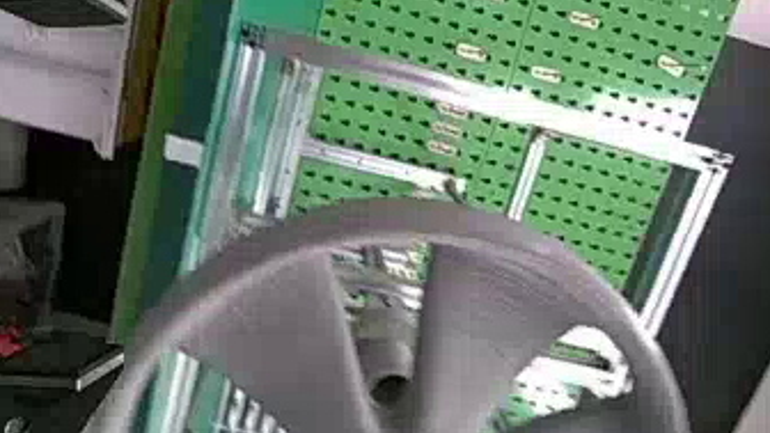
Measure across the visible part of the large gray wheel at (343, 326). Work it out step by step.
Real size ≈ 22.2 cm
Opposite edges: (140, 326), (638, 326)
Size in the image = 638 - 140 = 498 px
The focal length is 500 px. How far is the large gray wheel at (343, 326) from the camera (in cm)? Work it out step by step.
Depth = focal length × real size / size in the image = 500 × 22.2 / 498 = 22.3 cm
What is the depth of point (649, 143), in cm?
43.4
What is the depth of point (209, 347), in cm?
23.4
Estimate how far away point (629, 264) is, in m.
1.360
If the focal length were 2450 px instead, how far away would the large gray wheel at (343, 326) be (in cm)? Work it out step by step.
Depth = focal length × real size / size in the image = 2450 × 22.2 / 498 = 109.2 cm
